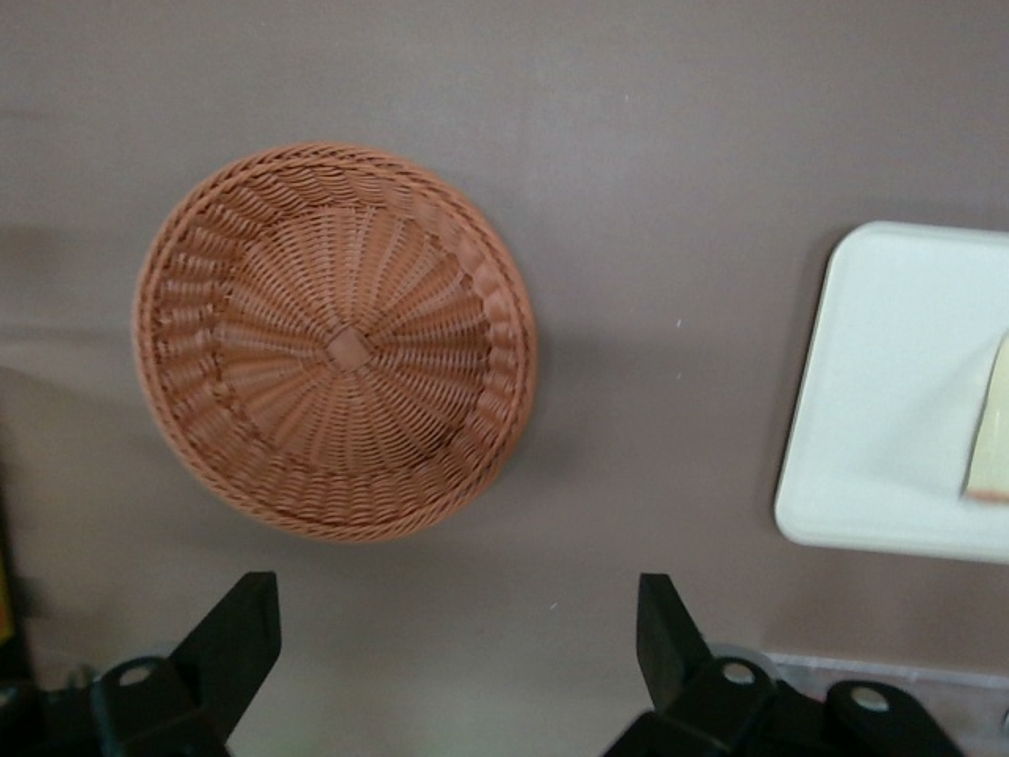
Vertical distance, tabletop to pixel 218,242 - 3 centimetres.
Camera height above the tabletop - 48 centimetres.
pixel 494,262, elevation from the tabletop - 5 centimetres.
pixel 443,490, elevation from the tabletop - 5 centimetres.
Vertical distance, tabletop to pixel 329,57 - 0 centimetres.
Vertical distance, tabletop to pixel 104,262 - 0 centimetres.
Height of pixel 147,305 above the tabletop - 6 centimetres.
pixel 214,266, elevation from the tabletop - 2 centimetres.
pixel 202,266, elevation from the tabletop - 3 centimetres.
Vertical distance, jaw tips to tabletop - 34 centimetres.
